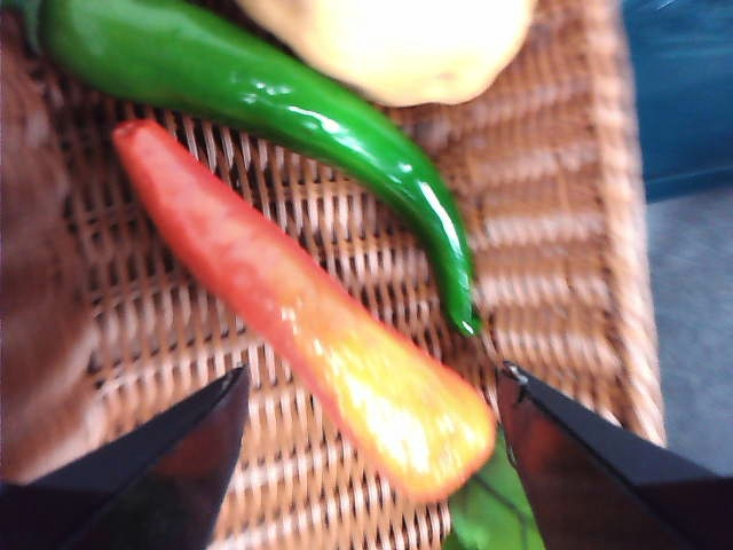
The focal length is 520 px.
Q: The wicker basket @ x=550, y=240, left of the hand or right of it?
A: right
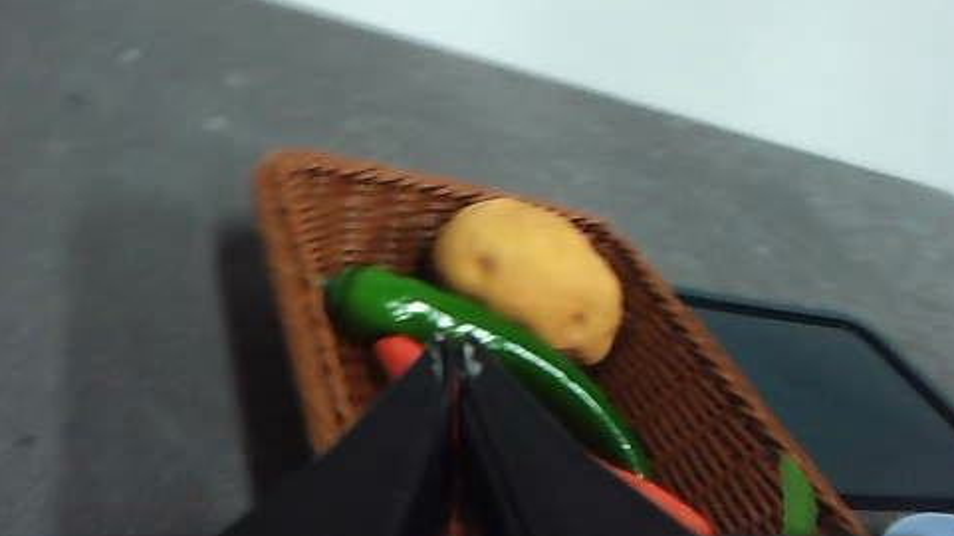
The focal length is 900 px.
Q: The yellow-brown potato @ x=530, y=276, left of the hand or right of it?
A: right
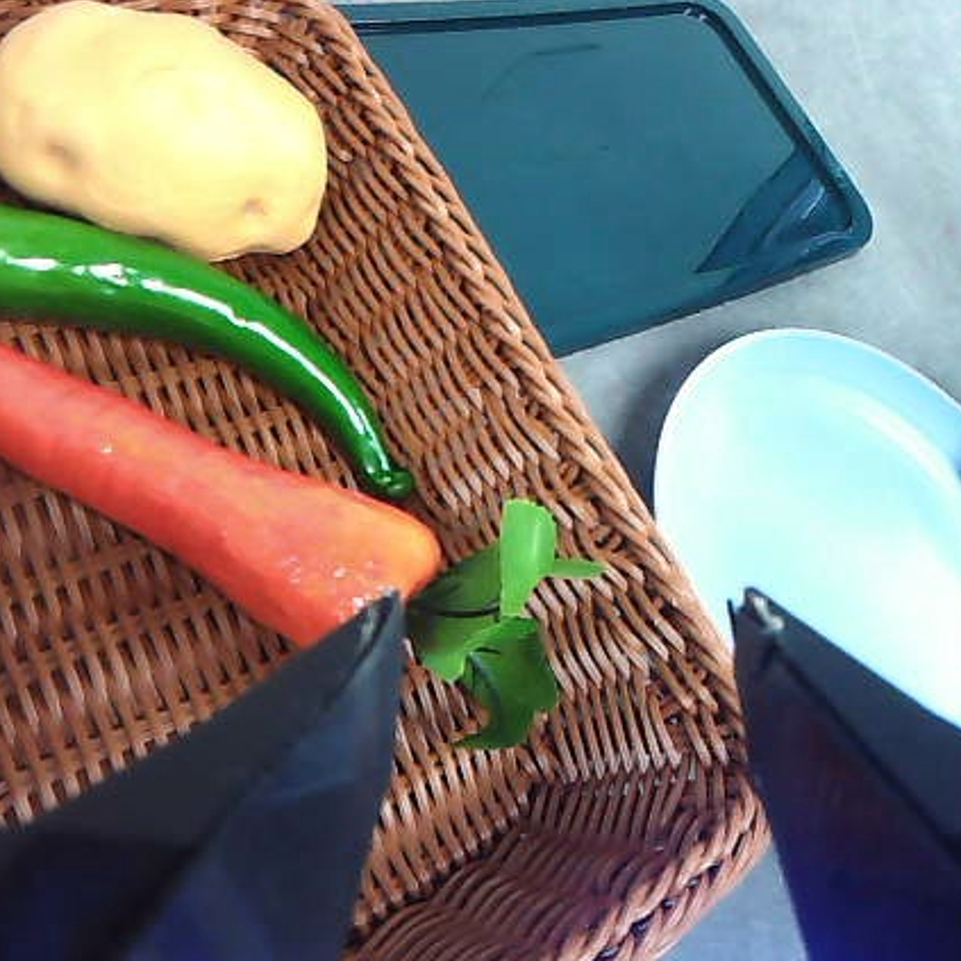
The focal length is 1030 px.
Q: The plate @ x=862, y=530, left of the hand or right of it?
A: right
